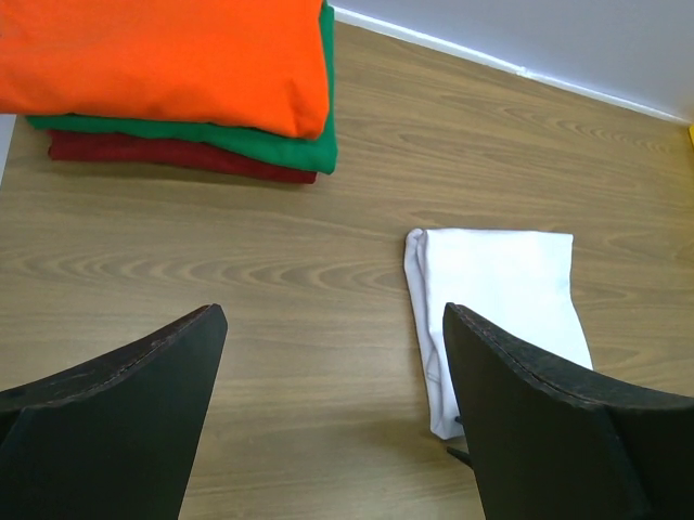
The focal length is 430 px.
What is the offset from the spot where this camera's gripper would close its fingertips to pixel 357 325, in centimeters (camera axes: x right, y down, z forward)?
(1.3, 3.9, 24.7)

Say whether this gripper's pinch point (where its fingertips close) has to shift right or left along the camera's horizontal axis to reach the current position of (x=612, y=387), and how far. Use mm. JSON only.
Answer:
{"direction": "right", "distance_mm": 52}

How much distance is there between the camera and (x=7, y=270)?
310 millimetres

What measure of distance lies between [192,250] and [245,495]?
0.20 metres

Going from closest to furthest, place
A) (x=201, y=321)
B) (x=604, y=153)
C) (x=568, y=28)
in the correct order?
(x=201, y=321) < (x=568, y=28) < (x=604, y=153)

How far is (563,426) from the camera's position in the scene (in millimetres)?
69

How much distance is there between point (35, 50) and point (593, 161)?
63.2 cm

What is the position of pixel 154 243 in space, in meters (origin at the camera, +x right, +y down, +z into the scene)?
(-0.163, -0.019, 0.352)

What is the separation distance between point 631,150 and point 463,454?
0.53m

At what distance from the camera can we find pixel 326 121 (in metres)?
0.38

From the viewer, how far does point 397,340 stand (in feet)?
1.33

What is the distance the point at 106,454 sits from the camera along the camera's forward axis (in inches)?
3.12

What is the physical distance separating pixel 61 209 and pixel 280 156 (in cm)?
17.8

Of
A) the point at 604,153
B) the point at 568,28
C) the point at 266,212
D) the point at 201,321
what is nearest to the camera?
the point at 201,321

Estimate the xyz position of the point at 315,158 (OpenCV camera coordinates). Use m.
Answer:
(-0.030, -0.092, 0.363)

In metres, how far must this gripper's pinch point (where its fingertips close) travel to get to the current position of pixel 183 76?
0.22

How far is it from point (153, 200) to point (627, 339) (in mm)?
555

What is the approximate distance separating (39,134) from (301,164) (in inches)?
8.43

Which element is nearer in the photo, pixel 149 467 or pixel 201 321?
pixel 149 467

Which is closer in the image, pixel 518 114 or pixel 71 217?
pixel 71 217

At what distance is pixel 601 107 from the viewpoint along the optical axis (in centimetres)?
63.6

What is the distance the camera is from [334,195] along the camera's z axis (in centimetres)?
42.6

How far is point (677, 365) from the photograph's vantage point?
54.1cm

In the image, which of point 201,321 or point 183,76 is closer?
point 201,321

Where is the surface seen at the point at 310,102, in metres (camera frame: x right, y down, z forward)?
(-0.031, -0.127, 0.329)

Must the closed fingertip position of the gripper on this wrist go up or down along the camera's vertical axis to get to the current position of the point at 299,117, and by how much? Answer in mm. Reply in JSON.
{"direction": "up", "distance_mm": 132}

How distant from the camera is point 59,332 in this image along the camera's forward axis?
1.020ft
